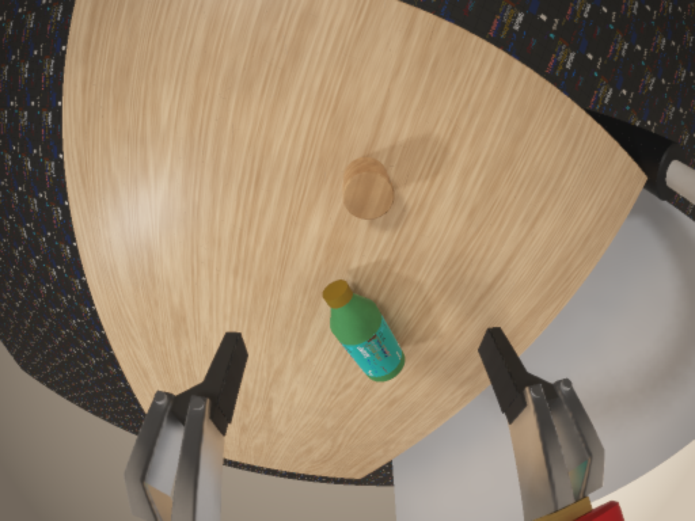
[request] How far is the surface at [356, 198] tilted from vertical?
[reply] approx. 90°
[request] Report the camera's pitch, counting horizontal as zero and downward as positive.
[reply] approx. 55°
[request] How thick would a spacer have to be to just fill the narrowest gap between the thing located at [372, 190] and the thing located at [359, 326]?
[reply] approx. 9cm
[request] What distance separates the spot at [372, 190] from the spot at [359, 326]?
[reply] approx. 15cm
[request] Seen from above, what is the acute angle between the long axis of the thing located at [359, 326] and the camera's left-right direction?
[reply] approx. 64°
